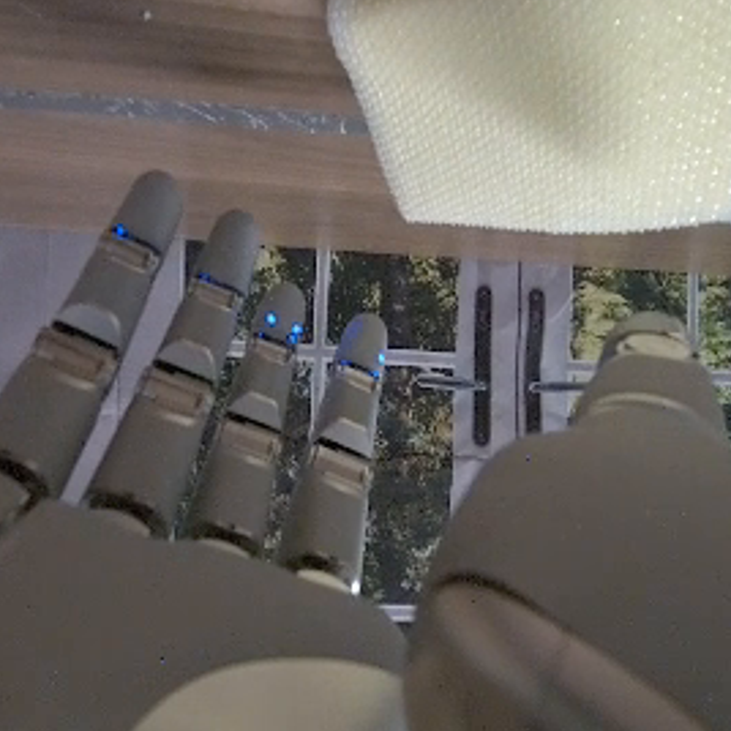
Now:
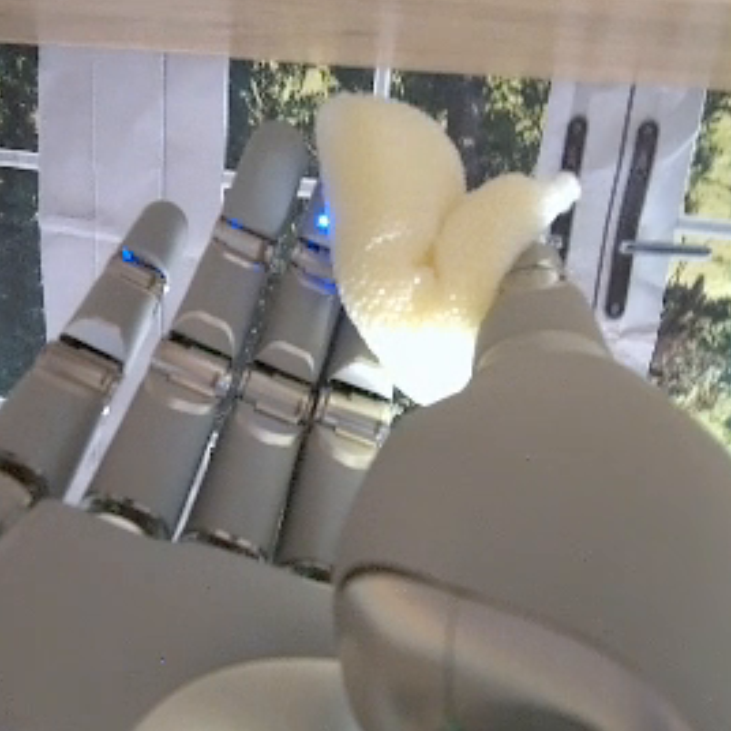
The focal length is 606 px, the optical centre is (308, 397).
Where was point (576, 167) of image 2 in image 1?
[488, 325]
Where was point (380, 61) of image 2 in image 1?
[320, 243]
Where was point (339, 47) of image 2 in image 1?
[285, 231]
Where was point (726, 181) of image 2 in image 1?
[597, 332]
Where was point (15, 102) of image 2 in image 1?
out of view
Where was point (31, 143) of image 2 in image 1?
out of view
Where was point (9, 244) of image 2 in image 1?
out of view
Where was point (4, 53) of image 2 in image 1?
out of view
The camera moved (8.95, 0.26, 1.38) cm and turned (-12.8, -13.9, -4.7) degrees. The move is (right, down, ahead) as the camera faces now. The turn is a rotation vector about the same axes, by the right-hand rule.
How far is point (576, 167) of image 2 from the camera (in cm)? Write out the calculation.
Same point in image 1: (488, 325)
Lens distortion: small, but non-square pixels can throw off triangulation
Depth ~ 42.3 cm
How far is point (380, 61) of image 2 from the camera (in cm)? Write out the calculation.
Same point in image 1: (320, 243)
Lens distortion: small, but non-square pixels can throw off triangulation
Depth ~ 41.2 cm
